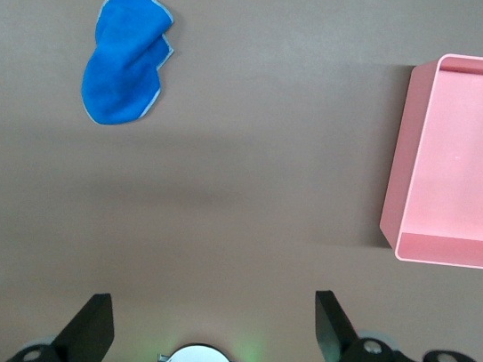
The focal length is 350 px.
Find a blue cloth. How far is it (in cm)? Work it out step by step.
Position in the image: (125, 68)
Endpoints: (96, 45), (163, 64)
Span in the image = √((163 − 96)² + (64 − 45)²) = 70 px
Physical span ≈ 10.9 cm
Distance = focal length × physical span ÷ span in the image = 350 × 10.9 ÷ 70 = 54.5 cm
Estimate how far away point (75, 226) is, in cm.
67.8
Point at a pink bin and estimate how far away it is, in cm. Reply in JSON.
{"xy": [396, 180], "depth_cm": 58.6}
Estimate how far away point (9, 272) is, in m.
0.711
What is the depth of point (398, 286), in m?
0.678
